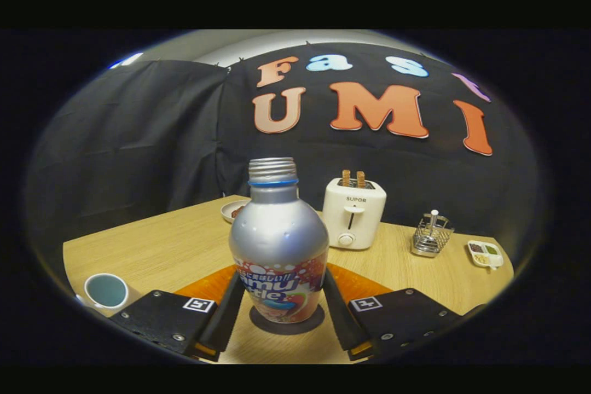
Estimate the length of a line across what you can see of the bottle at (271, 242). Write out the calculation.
True size ≈ 6.1 cm
Opposite edges: (232, 257), (324, 223)
Size in the image = √((324 - 232)² + (257 - 223)²) = 98 px
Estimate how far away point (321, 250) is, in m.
0.103
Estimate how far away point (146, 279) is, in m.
0.247
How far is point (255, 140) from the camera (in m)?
0.809
